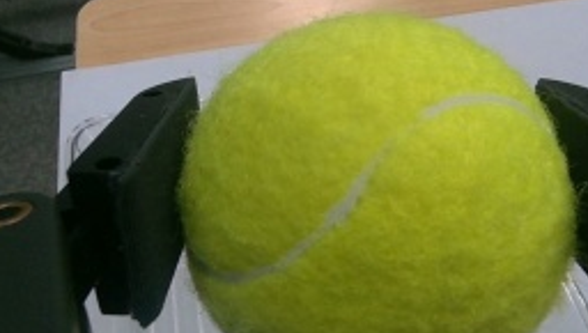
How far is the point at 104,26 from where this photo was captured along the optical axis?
372 millimetres

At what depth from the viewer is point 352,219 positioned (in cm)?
7.0

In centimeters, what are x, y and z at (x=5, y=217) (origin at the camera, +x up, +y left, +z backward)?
(-0.8, 4.3, -7.8)

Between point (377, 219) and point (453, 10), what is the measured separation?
354 millimetres

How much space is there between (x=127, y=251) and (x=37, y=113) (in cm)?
123.2

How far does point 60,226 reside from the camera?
0.075 meters

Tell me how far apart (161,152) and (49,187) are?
1.086m

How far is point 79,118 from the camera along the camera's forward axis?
0.293 meters

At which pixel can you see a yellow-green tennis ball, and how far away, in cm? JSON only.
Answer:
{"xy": [377, 210], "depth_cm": 6.9}

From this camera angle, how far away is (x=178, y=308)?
22.2 cm

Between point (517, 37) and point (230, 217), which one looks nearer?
point (230, 217)

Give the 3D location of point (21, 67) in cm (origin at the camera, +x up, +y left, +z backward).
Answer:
(24.0, 65.5, -125.0)

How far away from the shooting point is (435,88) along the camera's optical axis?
73 mm

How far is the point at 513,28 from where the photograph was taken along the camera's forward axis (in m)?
0.334

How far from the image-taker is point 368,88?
7.3cm

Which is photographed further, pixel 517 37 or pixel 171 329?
pixel 517 37

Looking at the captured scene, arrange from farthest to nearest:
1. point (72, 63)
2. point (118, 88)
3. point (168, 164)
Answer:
point (72, 63) → point (118, 88) → point (168, 164)

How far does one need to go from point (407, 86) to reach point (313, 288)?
3.3 cm
